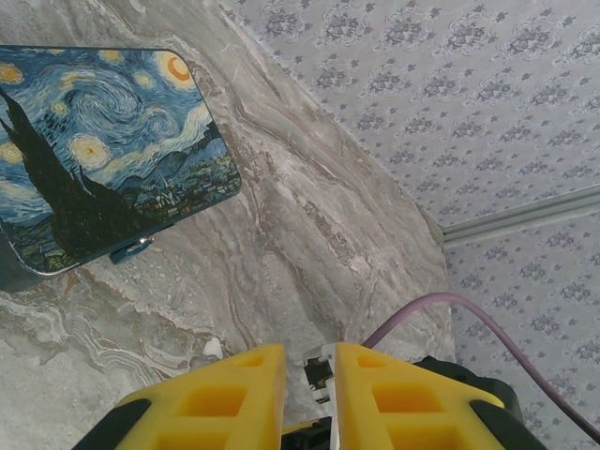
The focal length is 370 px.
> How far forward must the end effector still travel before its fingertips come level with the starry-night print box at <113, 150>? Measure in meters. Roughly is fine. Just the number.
0.16
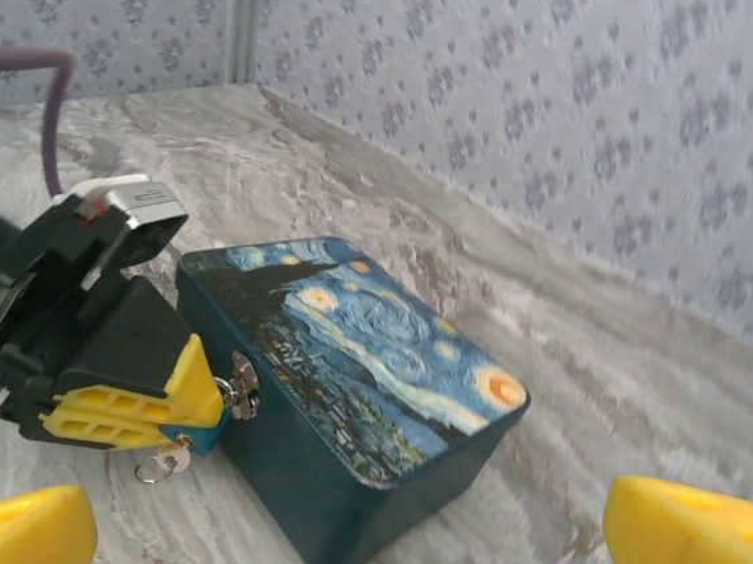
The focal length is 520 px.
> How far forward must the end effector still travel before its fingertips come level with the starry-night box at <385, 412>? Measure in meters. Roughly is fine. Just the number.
0.12
